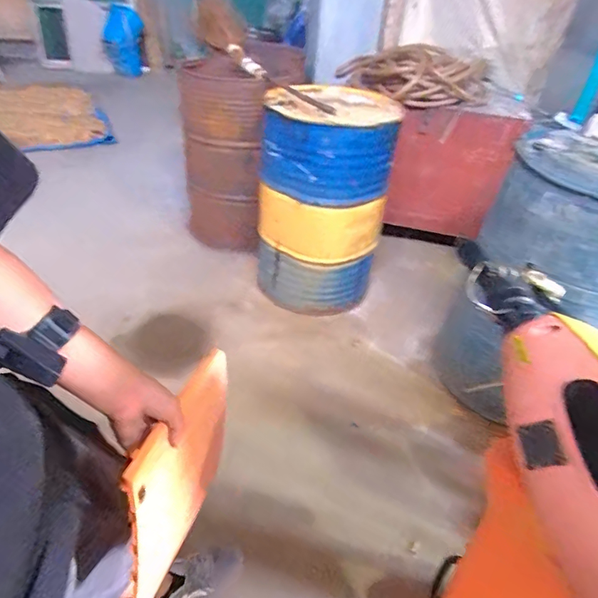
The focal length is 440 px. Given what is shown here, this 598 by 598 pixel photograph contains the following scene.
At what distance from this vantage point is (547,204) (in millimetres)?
1233

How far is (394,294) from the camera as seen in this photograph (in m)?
2.05

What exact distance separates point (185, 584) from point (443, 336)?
4.354 feet

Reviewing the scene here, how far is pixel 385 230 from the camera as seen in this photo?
2659 millimetres

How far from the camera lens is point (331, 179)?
65.40 inches

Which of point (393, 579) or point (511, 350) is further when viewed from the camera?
point (393, 579)

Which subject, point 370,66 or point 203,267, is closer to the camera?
point 370,66

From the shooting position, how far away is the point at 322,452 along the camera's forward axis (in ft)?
5.07

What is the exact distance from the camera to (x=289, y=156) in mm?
1663

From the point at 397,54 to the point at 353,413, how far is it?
1661mm

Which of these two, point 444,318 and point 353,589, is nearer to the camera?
point 353,589

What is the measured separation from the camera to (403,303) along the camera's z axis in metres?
2.03

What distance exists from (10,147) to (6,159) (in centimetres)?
1.1

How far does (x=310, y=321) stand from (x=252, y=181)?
0.69m

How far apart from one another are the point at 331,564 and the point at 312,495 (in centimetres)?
20.6

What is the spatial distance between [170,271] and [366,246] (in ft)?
4.00

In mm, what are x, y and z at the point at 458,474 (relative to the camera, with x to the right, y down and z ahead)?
(529, 581, 1465)

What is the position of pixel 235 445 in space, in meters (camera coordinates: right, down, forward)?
(-0.221, 0.510, 1.521)

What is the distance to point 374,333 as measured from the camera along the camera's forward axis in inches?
76.56

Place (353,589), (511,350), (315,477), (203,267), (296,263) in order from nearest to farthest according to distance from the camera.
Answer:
1. (511,350)
2. (353,589)
3. (315,477)
4. (296,263)
5. (203,267)

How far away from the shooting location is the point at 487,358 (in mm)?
1748

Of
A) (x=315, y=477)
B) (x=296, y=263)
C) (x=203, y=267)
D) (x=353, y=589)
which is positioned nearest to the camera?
(x=353, y=589)

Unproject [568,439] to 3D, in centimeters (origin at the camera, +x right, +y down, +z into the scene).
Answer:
(25.8, 13.4, 42.4)
